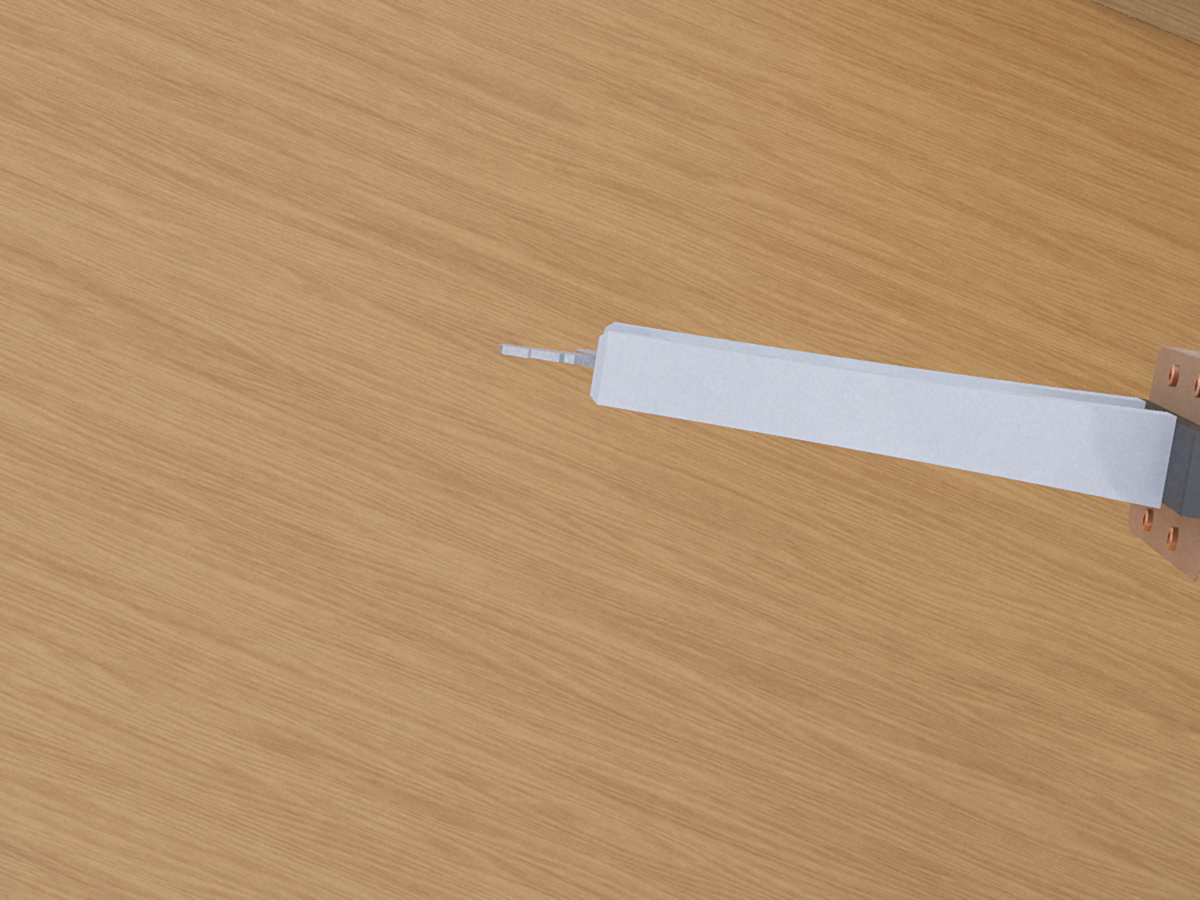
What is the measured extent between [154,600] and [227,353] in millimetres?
228

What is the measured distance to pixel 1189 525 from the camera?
1.989 feet

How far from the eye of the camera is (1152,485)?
608mm

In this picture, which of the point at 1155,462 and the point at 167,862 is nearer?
the point at 1155,462

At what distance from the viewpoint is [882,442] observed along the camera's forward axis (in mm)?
612

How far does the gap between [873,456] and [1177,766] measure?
0.316m

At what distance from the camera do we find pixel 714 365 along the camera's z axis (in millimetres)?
614

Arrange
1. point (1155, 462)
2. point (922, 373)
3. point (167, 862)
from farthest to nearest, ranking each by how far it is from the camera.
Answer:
point (167, 862)
point (922, 373)
point (1155, 462)

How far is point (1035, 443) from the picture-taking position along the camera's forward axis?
609 millimetres

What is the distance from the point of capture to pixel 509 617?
2008 millimetres

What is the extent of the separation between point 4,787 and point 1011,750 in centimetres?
68.3

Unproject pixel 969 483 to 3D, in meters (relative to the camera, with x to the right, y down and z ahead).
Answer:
(0.272, 0.025, 2.207)

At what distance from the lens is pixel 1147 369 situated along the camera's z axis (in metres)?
2.340

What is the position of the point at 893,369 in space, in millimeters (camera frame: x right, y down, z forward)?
(64, -17, 650)

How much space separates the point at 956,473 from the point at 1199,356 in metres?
1.578

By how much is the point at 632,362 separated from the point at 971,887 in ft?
4.607

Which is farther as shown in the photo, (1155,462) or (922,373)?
(922,373)

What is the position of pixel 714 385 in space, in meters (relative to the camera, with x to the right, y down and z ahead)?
(0.023, -0.013, 0.614)

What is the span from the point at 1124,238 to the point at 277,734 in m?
0.901

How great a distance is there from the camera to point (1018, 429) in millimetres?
610

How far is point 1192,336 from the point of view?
7.808 ft

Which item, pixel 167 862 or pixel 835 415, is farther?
pixel 167 862

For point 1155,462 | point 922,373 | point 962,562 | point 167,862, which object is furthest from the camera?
point 962,562
